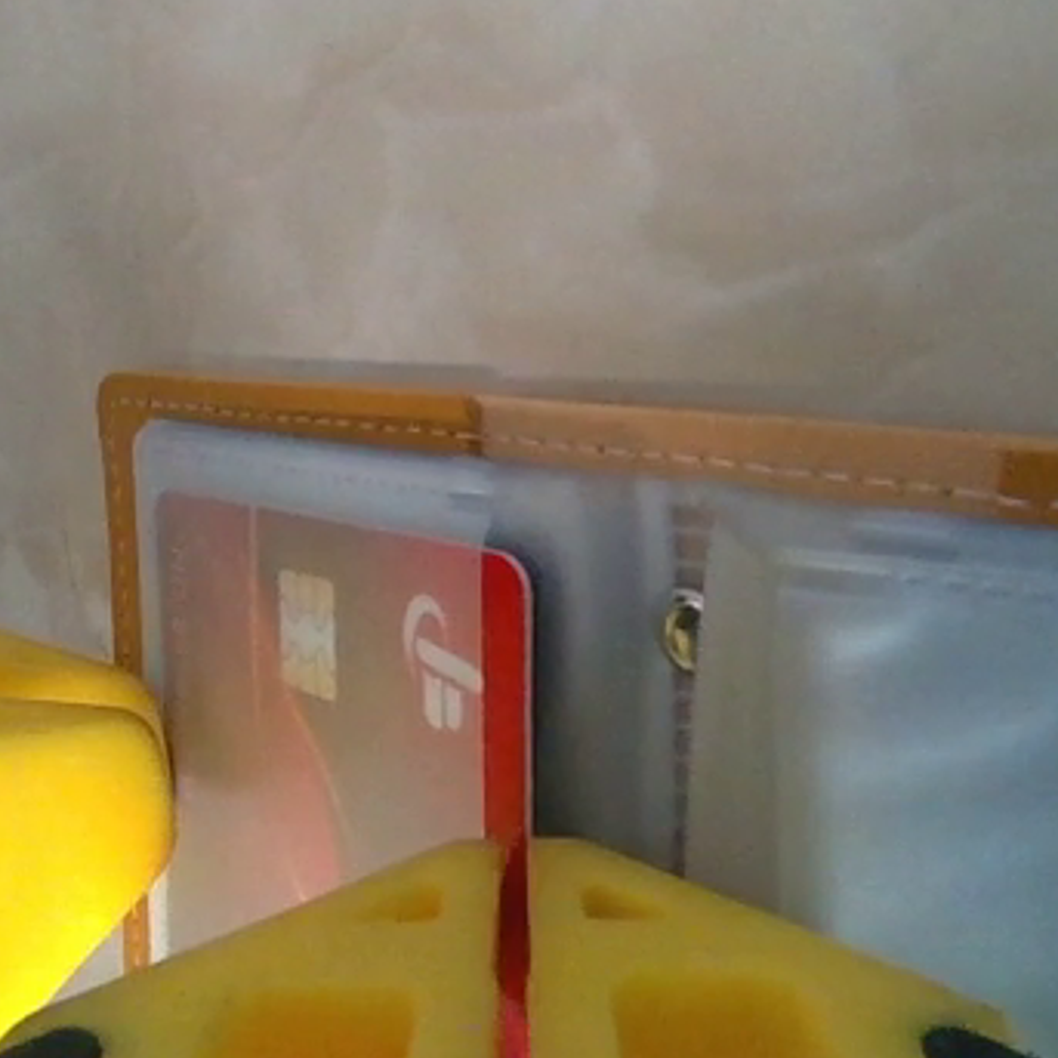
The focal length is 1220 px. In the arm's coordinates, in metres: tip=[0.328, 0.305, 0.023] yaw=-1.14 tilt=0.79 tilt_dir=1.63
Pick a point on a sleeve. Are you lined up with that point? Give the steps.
Sleeve: pixel (353, 680)
Going straight down, the gripper lands at: (583, 862)
Offset right in the picture ≈ -0.025 m
Offset up in the picture ≈ 0.009 m
Picture right, in the arm's axes = (cos(yaw), sin(yaw)) = (cos(-1.14), sin(-1.14)) = (0.418, -0.909)
Picture up, in the arm's axes = (-sin(yaw), cos(yaw)) = (0.909, 0.418)
Move = offset right · picture right + offset up · picture up = -0.025 · (0.418, -0.909) + 0.009 · (0.909, 0.418) = (-0.002, 0.026) m
Target = tip + move = (0.328, 0.305) + (-0.002, 0.026) = (0.326, 0.331) m
Length of the move = √((-0.002)² + 0.026²) = 0.026 m
Lined up (within 0.02 m)? 0.026 ≥ 0.02, so no
